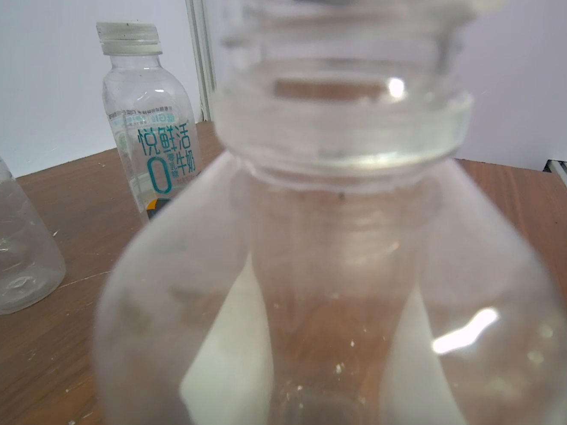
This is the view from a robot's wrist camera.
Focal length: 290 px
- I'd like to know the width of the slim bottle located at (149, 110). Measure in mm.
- Close to 63 mm.
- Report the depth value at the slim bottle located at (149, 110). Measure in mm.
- 221 mm.
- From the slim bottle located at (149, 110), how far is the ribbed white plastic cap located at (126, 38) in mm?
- Around 43 mm, point to point.
